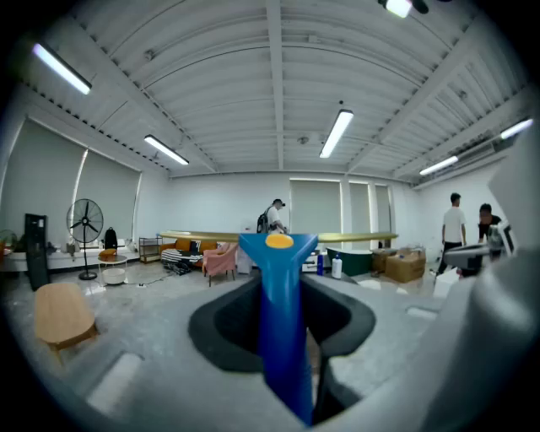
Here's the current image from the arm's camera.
Question: Can you tell how far point 336,135 is from the camera?
Answer: ~1.58 m

Question: How much distance separates the camera from point 168,200?
Answer: ~3.23 m

Question: Which is at less depth: point 323,191 or point 336,105?
Answer: point 336,105

Question: What's the distance from my viewpoint to point 297,217?
Answer: ~3.20 m

